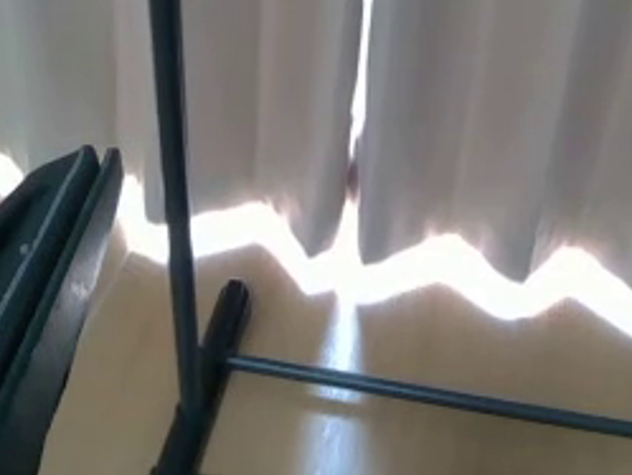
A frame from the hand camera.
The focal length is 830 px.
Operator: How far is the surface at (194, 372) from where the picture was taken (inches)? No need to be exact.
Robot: 32 in
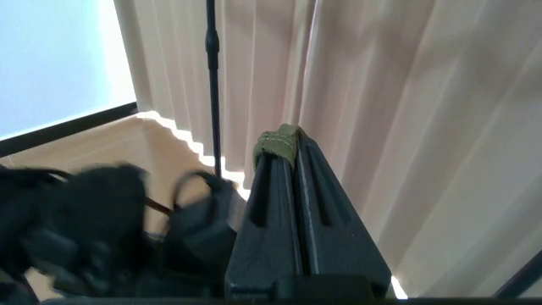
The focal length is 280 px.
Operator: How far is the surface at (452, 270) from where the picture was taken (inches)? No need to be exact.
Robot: 33 in
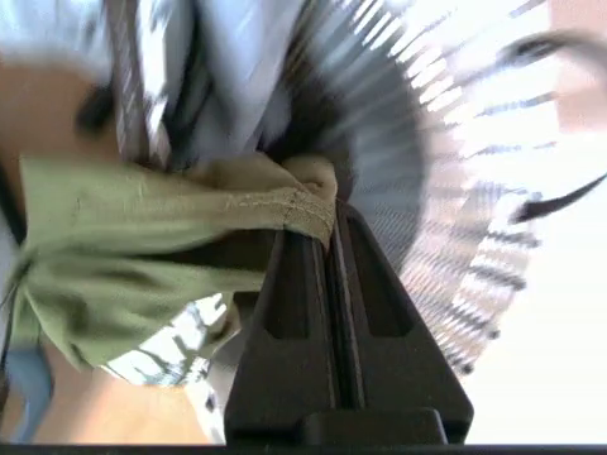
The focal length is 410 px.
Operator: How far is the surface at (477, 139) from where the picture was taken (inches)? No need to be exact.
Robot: 15 in
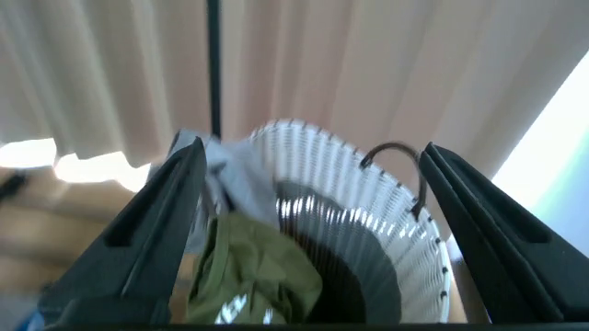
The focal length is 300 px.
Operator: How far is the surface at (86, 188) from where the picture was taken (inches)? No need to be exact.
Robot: 34 in
